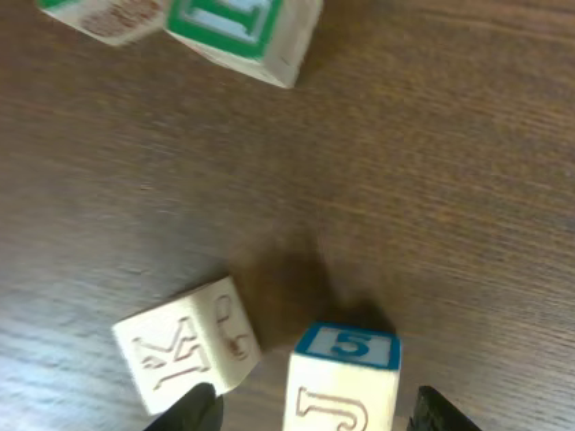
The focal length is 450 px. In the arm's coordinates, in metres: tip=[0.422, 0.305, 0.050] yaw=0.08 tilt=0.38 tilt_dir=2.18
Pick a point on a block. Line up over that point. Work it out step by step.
Block: pixel (345, 361)
Spot straight below the gripper: (330, 365)
Offset right in the picture ≈ 0.003 m
Offset up in the picture ≈ 0.001 m
Picture right, in the arm's axes = (cos(yaw), sin(yaw)) = (cos(0.08), sin(0.08)) = (0.997, 0.080)
Picture up, in the arm's axes = (-sin(yaw), cos(yaw)) = (-0.080, 0.997)
Move = offset right × picture right + offset up × picture up = 0.003 × (0.997, 0.080) + 0.001 × (-0.080, 0.997) = (0.003, 0.001) m
Goal = tip + move = (0.422, 0.305) + (0.003, 0.001) = (0.425, 0.306) m
Length of the move = √(0.003² + 0.001²) = 0.003 m
Already lined up (within 0.02 m)? 0.003 < 0.02, so yes
